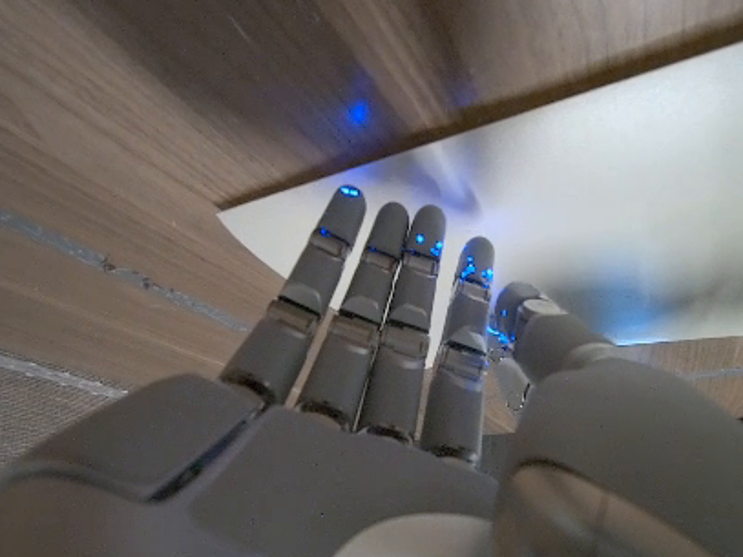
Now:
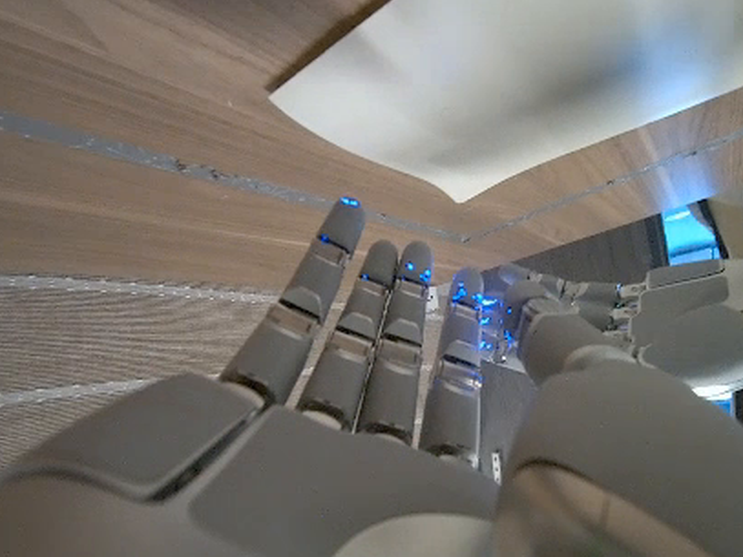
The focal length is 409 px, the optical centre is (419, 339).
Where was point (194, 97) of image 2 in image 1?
[135, 208]
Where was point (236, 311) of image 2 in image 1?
hidden
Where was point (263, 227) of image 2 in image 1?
[198, 345]
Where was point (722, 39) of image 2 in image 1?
[667, 297]
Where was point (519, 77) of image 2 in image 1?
hidden
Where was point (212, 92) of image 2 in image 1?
[156, 208]
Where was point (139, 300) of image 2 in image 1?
[33, 384]
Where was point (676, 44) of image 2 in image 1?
[626, 290]
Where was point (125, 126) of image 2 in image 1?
[50, 214]
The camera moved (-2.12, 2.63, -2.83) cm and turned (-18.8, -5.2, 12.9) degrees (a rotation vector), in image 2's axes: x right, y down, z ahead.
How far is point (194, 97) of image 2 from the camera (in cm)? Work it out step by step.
Match in image 1: (135, 208)
Lens distortion: small, but non-square pixels can throw off triangulation
Depth ≈ 22.3 cm
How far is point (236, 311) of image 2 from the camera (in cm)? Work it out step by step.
Match in image 1: hidden, so can't triangulate
Depth ≈ 60.2 cm
